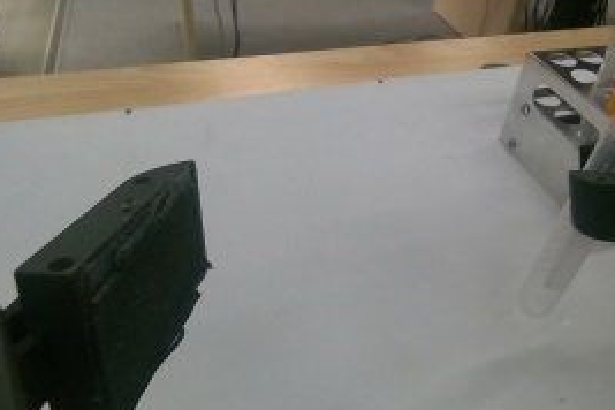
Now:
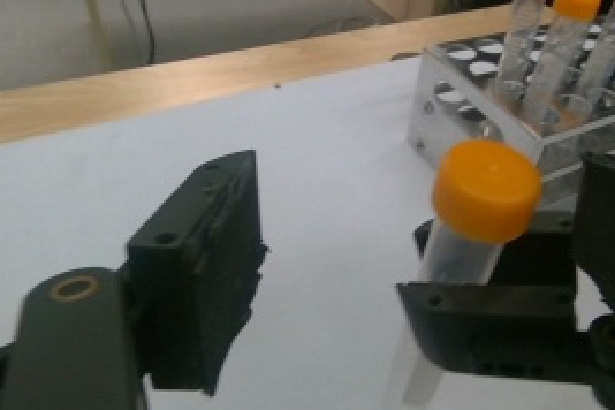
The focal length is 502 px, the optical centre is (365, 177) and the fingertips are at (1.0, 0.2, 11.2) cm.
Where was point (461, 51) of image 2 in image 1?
[563, 59]
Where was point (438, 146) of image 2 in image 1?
[531, 145]
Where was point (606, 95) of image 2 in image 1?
out of view
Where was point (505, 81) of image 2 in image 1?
[603, 89]
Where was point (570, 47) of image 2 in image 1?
out of view
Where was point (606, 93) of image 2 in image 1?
out of view
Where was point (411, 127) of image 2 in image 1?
[504, 128]
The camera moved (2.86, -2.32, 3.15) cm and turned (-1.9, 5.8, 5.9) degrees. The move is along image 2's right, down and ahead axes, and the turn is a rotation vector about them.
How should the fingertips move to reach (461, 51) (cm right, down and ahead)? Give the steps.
Same point in image 1: (563, 59)
Lens distortion: small
With the camera's turn undone = (563, 59) rotated by (1.9, -5.8, -5.9) degrees = (494, 29)
Shift in x = 494 − 461 = 33 px
Pixels from centre = 494 − 365 = 129 px
Depth = (focal length × move right − pixels from centre × move ahead) ÷ shift = (502 × 2.86 − 129 × 3.15) ÷ 33 = (1435.72 − 406.35) ÷ 33 = 1029.37 ÷ 33 = 31.2 cm
Right of the camera = (x − centre x) × depth ÷ focal length = (461 − 365) × 31.2 ÷ 502 = 6.0 cm
Down from the camera = (y − centre y) × depth ÷ focal length = (51 − 177) × 31.2 ÷ 502 = -7.8 cm
From the fingertips = (right, down, depth) − fingertips = (6.0, -7.8, 31.2) − (1.0, 0.2, 11.2) = (5.0, -8.0, 20.0) cm
Between the fingers? no
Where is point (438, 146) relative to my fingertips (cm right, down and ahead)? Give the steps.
Same point in image 1: (531, 145)
Lens distortion: small
With the camera's turn undone = (531, 145) rotated by (1.9, -5.8, -5.9) degrees = (472, 115)
Shift in x = 472 − 438 = 34 px
Pixels from centre = 472 − 365 = 107 px
Depth = (focal length × move right − pixels from centre × move ahead) ÷ shift = (502 × 2.86 − 107 × 3.15) ÷ 34 = (1435.72 − 337.05) ÷ 34 = 1098.67 ÷ 34 = 32.3 cm
Right of the camera = (x − centre x) × depth ÷ focal length = (438 − 365) × 32.3 ÷ 502 = 4.7 cm
Down from the camera = (y − centre y) × depth ÷ focal length = (146 − 177) × 32.3 ÷ 502 = -2.0 cm
From the fingertips = (right, down, depth) − fingertips = (4.7, -2.0, 32.3) − (1.0, 0.2, 11.2) = (3.7, -2.2, 21.1) cm
Between the fingers? no
